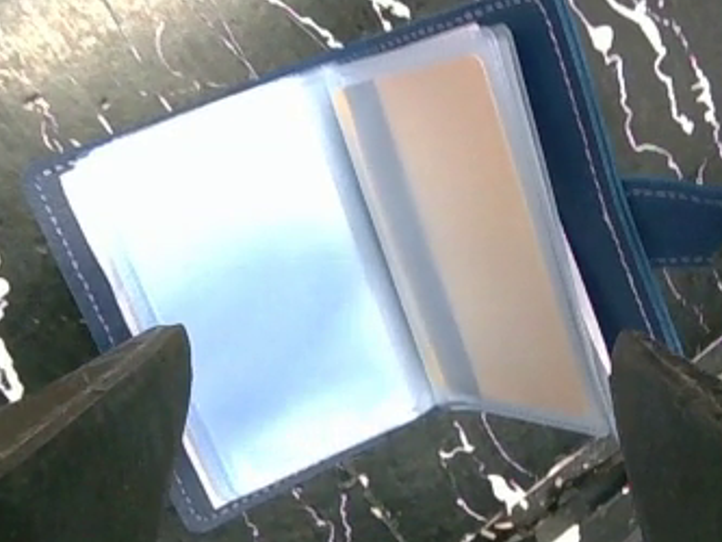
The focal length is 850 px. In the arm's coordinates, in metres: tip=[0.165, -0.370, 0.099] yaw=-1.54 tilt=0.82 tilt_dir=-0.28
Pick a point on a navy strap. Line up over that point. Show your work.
Navy strap: pixel (686, 217)
Where the gripper would land: (313, 291)
Offset right in the picture ≈ 0.052 m
Offset up in the picture ≈ 0.023 m
Picture right, in the arm's axes = (cos(yaw), sin(yaw)) = (cos(-1.54), sin(-1.54)) = (0.031, -1.000)
Picture up, in the arm's axes = (-sin(yaw), cos(yaw)) = (1.000, 0.031)
Move = offset right × picture right + offset up × picture up = 0.052 × (0.031, -1.000) + 0.023 × (1.000, 0.031) = (0.025, -0.051) m
New position = tip + move = (0.165, -0.370) + (0.025, -0.051) = (0.190, -0.421) m
Distance to move = √(0.025² + (-0.051)²) = 0.057 m
Lined up before moving (within 0.02 m)? 0.057 ≥ 0.02, so no
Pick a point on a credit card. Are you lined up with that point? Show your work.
Credit card: pixel (471, 235)
Where the gripper would land: (313, 291)
Offset right in the picture ≈ 0.029 m
Offset up in the picture ≈ 0.016 m
Picture right, in the arm's axes = (cos(yaw), sin(yaw)) = (cos(-1.54), sin(-1.54)) = (0.031, -1.000)
Picture up, in the arm's axes = (-sin(yaw), cos(yaw)) = (1.000, 0.031)
Move = offset right × picture right + offset up × picture up = 0.029 × (0.031, -1.000) + 0.016 × (1.000, 0.031) = (0.017, -0.029) m
New position = tip + move = (0.165, -0.370) + (0.017, -0.029) = (0.182, -0.399) m
Distance to move = √(0.017² + (-0.029)²) = 0.034 m
Lined up (within 0.02 m)? 0.034 ≥ 0.02, so no
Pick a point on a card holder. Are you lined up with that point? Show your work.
Card holder: pixel (274, 265)
Where the gripper would land: (313, 291)
Offset right in the picture ≈ -0.011 m
Offset up in the picture ≈ 0.006 m
Picture right, in the arm's axes = (cos(yaw), sin(yaw)) = (cos(-1.54), sin(-1.54)) = (0.031, -1.000)
Picture up, in the arm's axes = (-sin(yaw), cos(yaw)) = (1.000, 0.031)
Move = offset right × picture right + offset up × picture up = -0.011 × (0.031, -1.000) + 0.006 × (1.000, 0.031) = (0.006, 0.011) m
New position = tip + move = (0.165, -0.370) + (0.006, 0.011) = (0.171, -0.359) m
Distance to move = √(0.006² + 0.011²) = 0.013 m
Lined up (within 0.02 m)? 0.013 < 0.02, so yes
